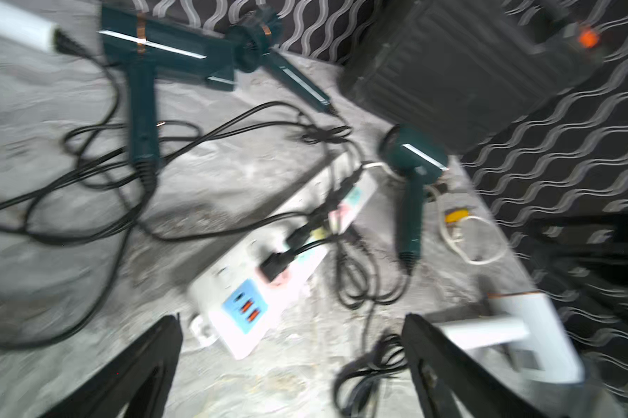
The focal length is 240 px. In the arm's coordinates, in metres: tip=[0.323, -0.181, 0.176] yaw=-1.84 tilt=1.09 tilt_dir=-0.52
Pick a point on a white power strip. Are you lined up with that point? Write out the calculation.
White power strip: at (240, 303)
Spot straight below the gripper: (222, 342)
Error right in the picture: about 0.010 m
Error up in the picture: about 0.030 m
Picture right, in the arm's axes = (cos(yaw), sin(yaw)) = (cos(-1.84), sin(-1.84)) = (-0.266, -0.964)
Picture up, in the arm's axes = (-sin(yaw), cos(yaw)) = (0.964, -0.266)
Move = error right * picture right + error up * picture up = 0.010 * (-0.266, -0.964) + 0.030 * (0.964, -0.266) = (0.026, -0.018) m
New position = tip + move = (0.323, -0.181) + (0.026, -0.018) = (0.349, -0.199) m
Distance to move = sqrt(0.026^2 + (-0.018)^2) = 0.032 m
Lined up (within 0.02 m)? 0.032 >= 0.02, so no
